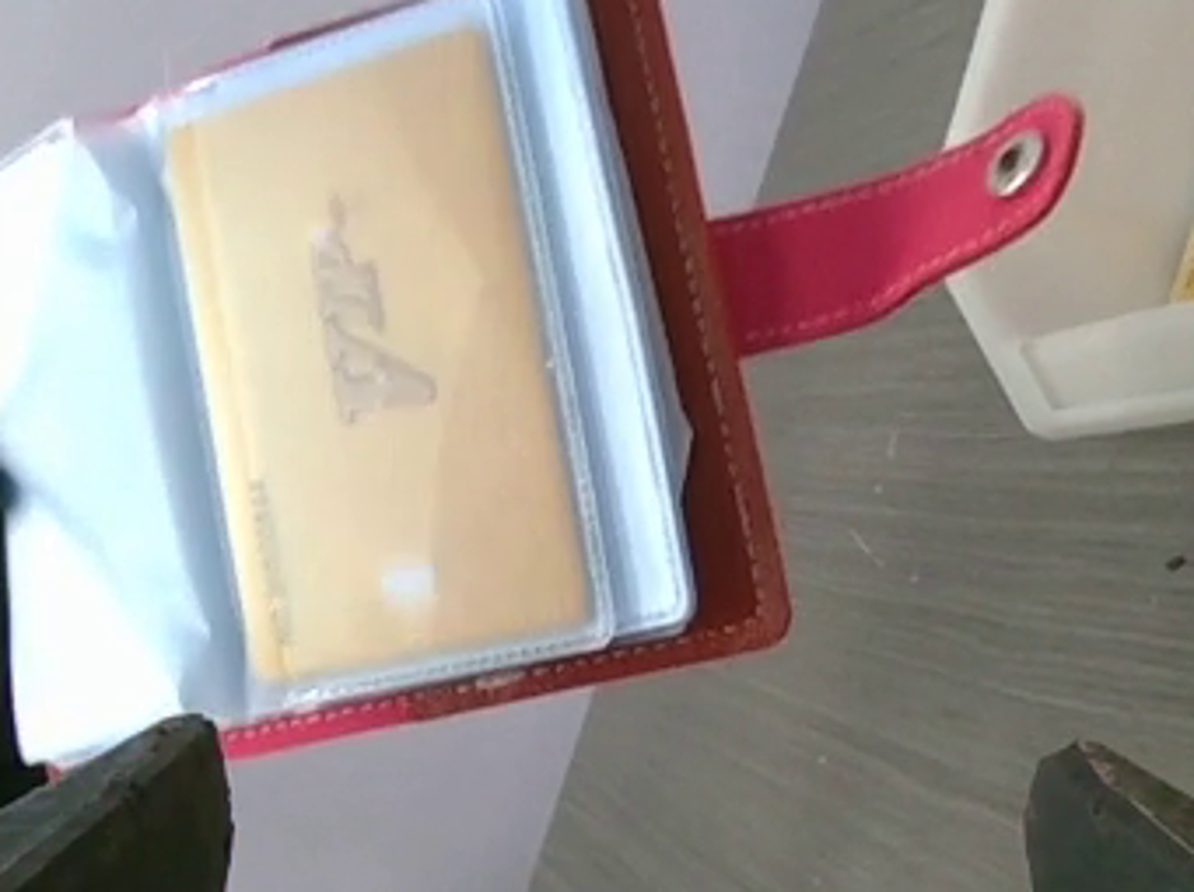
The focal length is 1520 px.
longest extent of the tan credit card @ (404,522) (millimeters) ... 82
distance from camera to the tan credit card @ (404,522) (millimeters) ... 204
